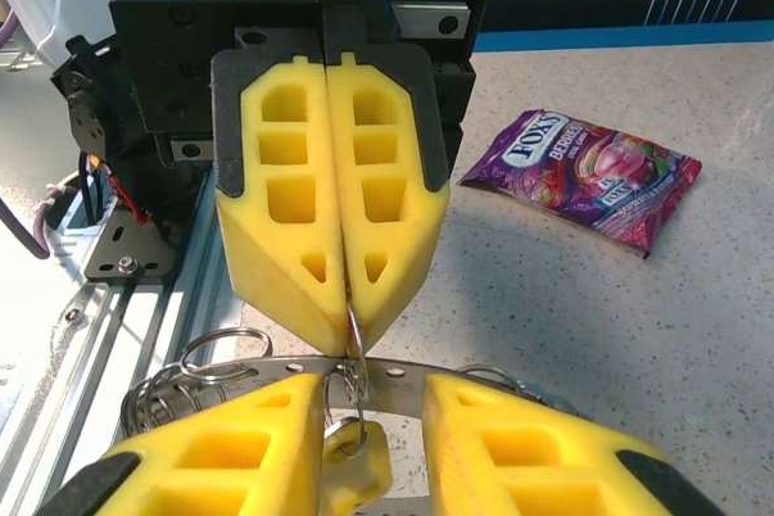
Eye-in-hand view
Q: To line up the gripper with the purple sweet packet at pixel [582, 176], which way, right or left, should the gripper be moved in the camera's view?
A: right
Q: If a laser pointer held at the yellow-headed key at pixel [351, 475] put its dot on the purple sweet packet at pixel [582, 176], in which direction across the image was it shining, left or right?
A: right
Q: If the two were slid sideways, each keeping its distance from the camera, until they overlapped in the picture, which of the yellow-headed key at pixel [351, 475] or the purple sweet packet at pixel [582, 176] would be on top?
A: the yellow-headed key
